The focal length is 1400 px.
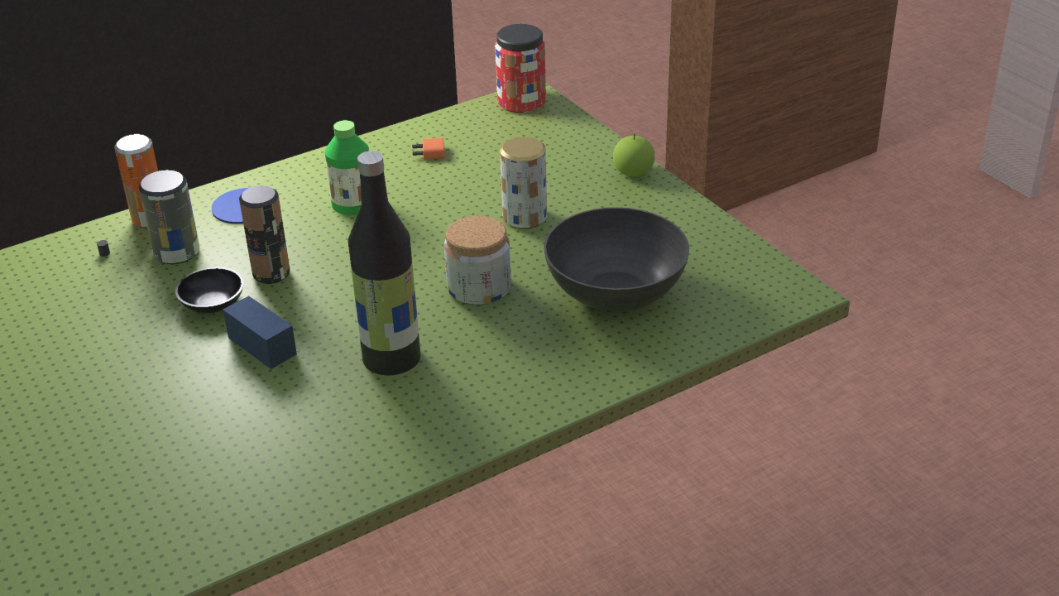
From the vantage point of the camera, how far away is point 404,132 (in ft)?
7.529

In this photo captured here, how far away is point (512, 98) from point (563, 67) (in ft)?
6.531

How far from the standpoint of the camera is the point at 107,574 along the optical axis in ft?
5.020

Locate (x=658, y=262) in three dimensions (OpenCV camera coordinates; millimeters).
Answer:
(179, -49, 1942)

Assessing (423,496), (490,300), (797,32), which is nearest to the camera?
(423,496)

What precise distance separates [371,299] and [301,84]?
96.0 cm

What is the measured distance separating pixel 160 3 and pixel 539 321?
3.098 ft

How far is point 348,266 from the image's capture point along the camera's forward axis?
1.989 meters

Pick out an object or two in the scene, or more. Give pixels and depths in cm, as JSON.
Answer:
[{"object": "can", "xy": [524, 182], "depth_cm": 200.4}]

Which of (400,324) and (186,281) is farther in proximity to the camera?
(186,281)

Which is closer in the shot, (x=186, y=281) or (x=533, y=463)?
(x=186, y=281)

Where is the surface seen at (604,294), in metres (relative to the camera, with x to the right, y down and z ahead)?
(0.097, -0.005, 1.814)

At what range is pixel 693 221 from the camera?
6.762 ft

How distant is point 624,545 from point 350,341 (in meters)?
1.015

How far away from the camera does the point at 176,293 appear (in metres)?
1.901

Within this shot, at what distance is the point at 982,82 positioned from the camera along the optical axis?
412.4 centimetres

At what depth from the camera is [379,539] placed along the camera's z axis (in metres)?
2.706

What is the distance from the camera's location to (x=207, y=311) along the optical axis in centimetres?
188.5
